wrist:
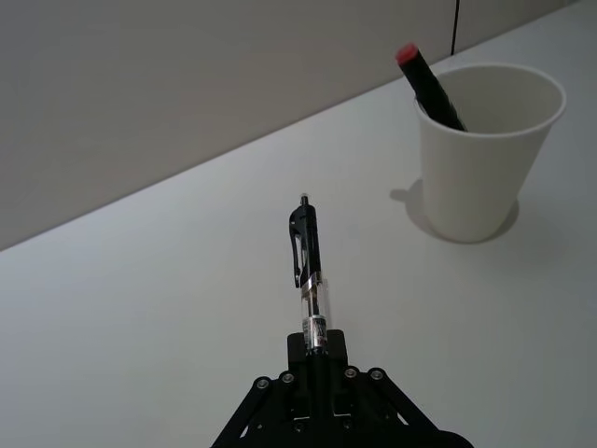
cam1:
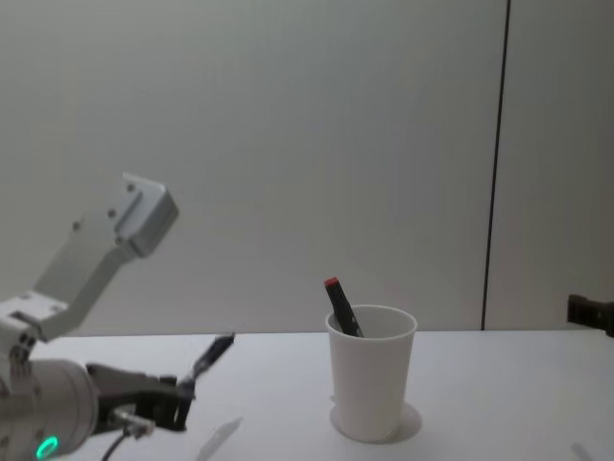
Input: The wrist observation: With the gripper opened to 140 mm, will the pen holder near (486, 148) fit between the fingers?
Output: Yes.
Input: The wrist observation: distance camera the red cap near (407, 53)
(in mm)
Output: ~256 mm.
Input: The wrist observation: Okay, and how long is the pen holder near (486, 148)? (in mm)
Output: ~136 mm.
